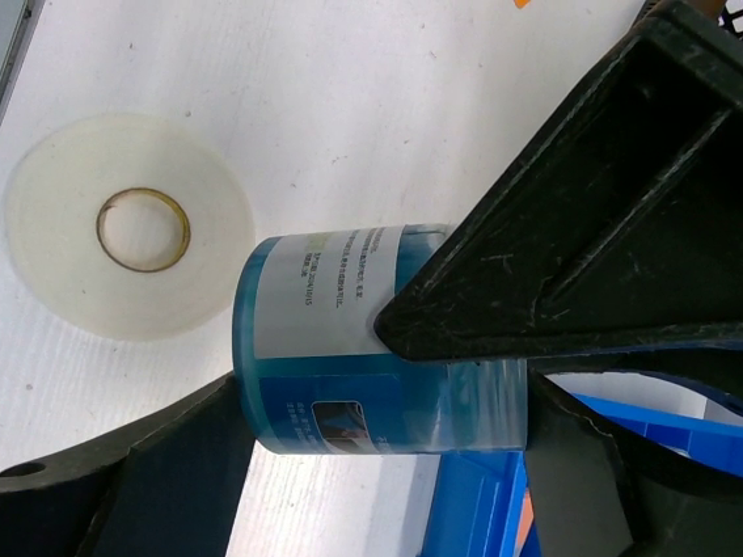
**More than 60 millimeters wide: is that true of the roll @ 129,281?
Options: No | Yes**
Yes

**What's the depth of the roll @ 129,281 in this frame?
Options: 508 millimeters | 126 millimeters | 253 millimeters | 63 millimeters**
253 millimeters

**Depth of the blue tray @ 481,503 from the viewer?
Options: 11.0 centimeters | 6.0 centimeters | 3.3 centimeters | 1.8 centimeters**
3.3 centimeters

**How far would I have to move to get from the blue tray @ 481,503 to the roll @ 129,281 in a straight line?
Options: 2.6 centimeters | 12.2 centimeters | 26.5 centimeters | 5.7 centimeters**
26.5 centimeters

